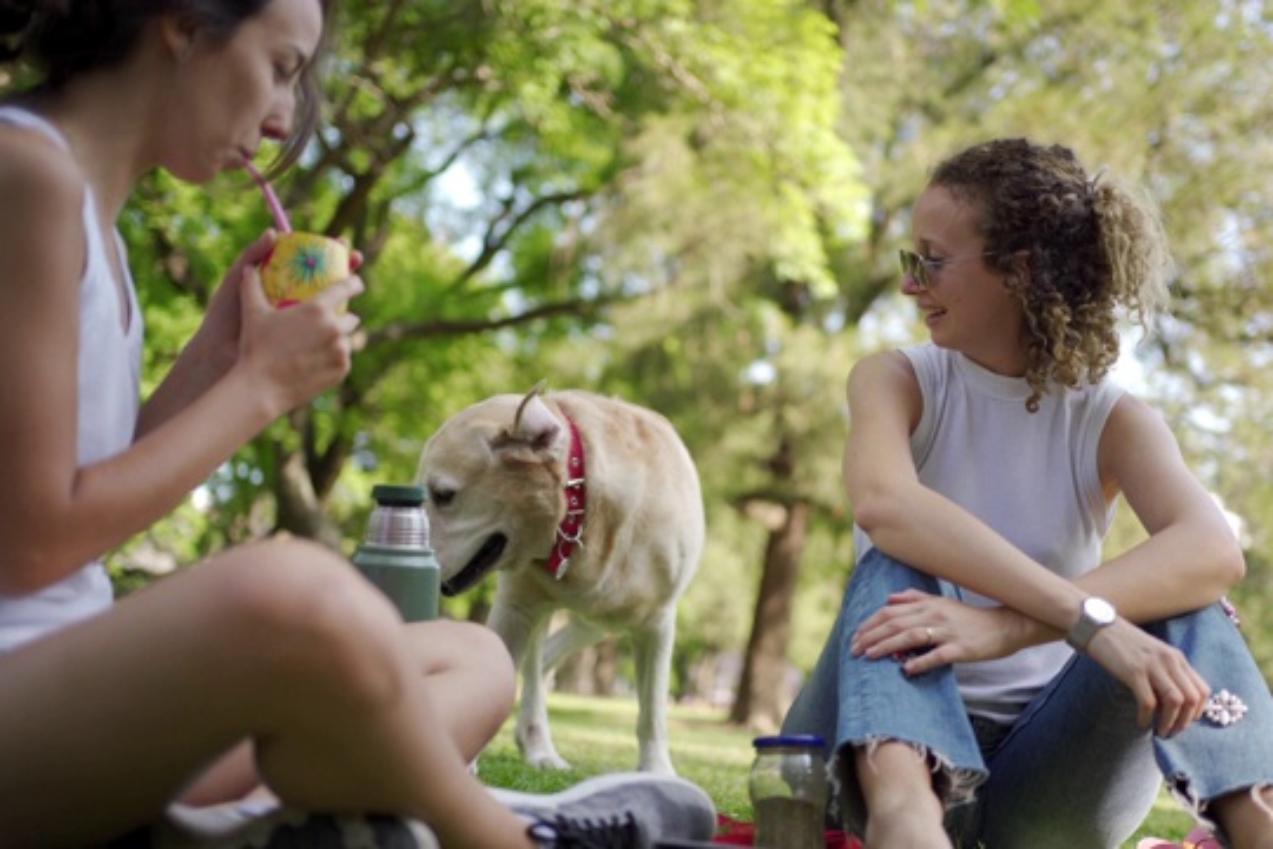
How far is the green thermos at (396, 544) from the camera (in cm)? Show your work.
Opposite edges: (380, 484), (408, 622)
Real size parallel to the image plane ≈ 32.0 cm
Size in the image = √((408 − 380)² + (622 − 484)²) = 141 px
Focal length ≈ 1490 px
Depth = focal length × real size / size in the image = 1490 × 32.0 / 141 = 338.2 cm
